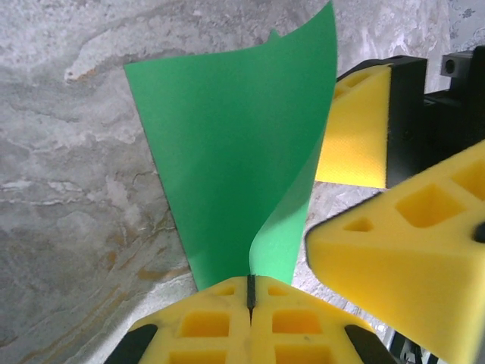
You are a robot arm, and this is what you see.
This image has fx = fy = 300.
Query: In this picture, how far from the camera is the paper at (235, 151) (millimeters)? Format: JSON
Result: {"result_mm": 116}
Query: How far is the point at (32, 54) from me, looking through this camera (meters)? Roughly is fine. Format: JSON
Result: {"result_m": 0.07}
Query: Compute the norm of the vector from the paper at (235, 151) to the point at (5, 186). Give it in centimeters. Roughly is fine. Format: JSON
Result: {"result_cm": 7}
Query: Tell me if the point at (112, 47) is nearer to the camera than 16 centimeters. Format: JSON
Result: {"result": true}
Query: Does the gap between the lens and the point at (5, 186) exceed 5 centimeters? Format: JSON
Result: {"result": true}
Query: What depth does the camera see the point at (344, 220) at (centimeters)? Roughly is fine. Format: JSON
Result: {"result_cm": 7}
